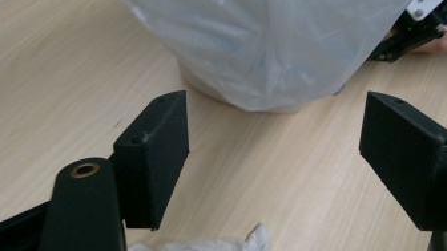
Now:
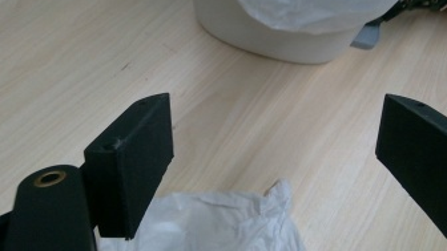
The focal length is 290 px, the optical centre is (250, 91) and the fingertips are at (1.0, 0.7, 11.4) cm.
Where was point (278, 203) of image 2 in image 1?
[258, 247]
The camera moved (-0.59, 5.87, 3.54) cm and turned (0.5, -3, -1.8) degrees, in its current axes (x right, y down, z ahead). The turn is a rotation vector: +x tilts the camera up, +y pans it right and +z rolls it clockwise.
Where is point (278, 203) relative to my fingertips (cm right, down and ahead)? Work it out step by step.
Match in image 1: (258, 247)
Lens distortion: small
With the camera's turn undone = (258, 247) rotated by (-0.5, 3, 1.8) degrees = (268, 251)
Shift in y = 251 − 203 = 48 px
Pixels from centre = 251 − 91 = 160 px
Depth = (focal length × move down − pixels from centre × move ahead) / shift = (290 × 5.87 − 160 × 3.54) / 48 = (1702.3 − 566.4) / 48 = 1135.9 / 48 = 23.7 cm
Right of the camera = (x − centre x) × depth / focal length = (278 − 250) × 23.7 / 290 = 2.3 cm
Down from the camera = (y − centre y) × depth / focal length = (203 − 91) × 23.7 / 290 = 9.2 cm
From the fingertips = (right, down, depth) − fingertips = (2.3, 9.2, 23.7) − (1.0, 0.7, 11.4) = (1.3, 8.5, 12.3) cm
Between the fingers? no
